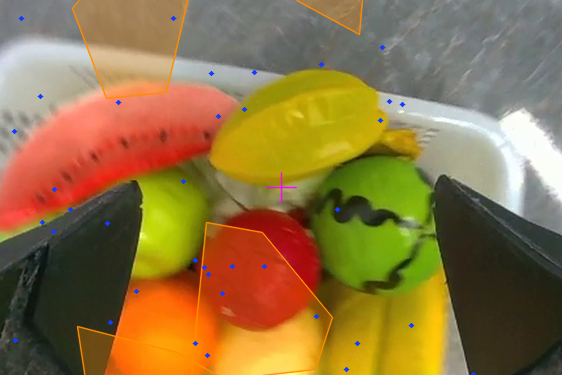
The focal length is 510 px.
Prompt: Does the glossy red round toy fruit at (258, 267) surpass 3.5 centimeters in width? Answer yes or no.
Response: Yes.

